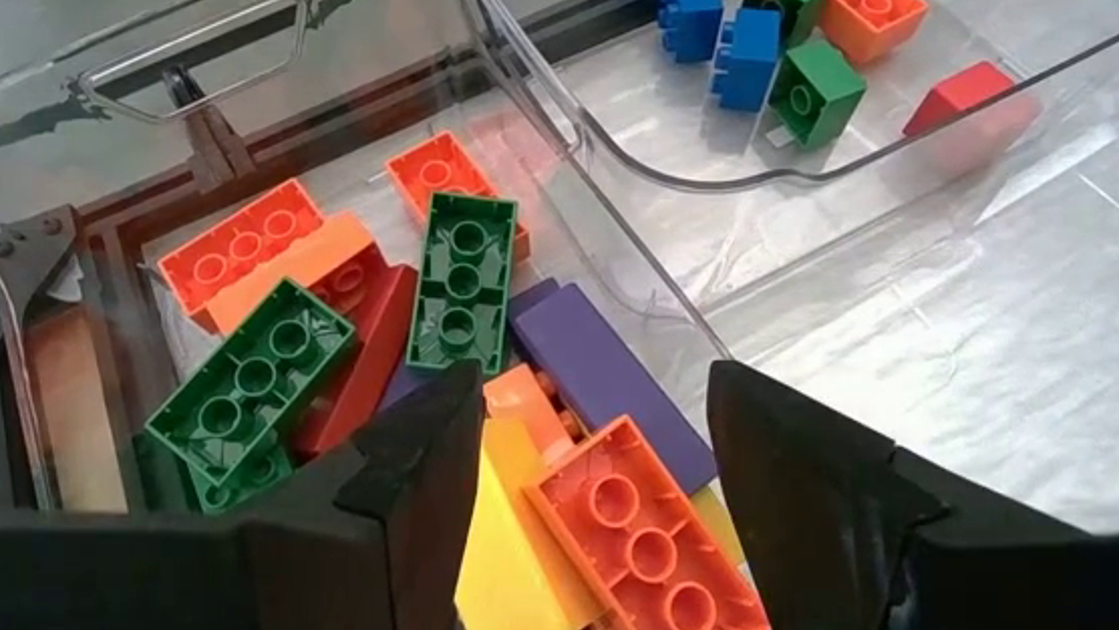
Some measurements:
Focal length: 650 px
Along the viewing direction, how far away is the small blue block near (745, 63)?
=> About 28.1 cm.
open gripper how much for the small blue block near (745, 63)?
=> About 2.5 cm.
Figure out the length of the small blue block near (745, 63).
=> About 4.4 cm.
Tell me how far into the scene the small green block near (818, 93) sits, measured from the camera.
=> About 27.2 cm.
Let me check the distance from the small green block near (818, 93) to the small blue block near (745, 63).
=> About 3.3 cm.
